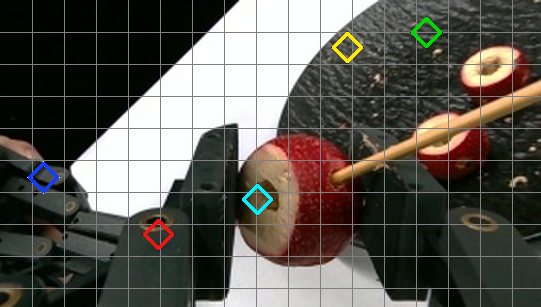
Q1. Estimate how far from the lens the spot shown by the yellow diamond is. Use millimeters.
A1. 285 millimeters

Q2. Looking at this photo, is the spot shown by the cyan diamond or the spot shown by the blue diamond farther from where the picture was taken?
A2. The spot shown by the blue diamond

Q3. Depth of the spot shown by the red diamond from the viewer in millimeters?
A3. 65 millimeters

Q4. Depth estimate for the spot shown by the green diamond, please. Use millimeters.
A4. 253 millimeters

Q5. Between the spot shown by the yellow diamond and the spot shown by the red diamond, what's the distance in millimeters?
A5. 249 millimeters

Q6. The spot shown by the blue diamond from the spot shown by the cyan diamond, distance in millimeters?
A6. 150 millimeters

